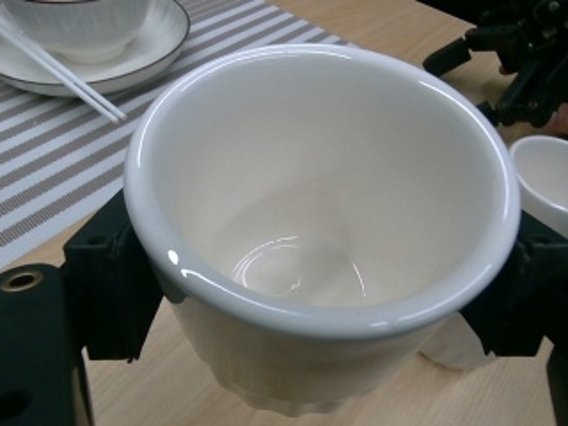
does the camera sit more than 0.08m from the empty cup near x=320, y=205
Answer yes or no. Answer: Yes
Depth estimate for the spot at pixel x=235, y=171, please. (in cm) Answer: Approx. 11.5cm
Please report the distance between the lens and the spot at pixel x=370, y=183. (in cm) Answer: Approx. 11.8cm
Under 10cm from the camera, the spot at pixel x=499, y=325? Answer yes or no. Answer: Yes
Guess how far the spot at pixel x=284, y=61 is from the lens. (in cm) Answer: Approx. 10.0cm
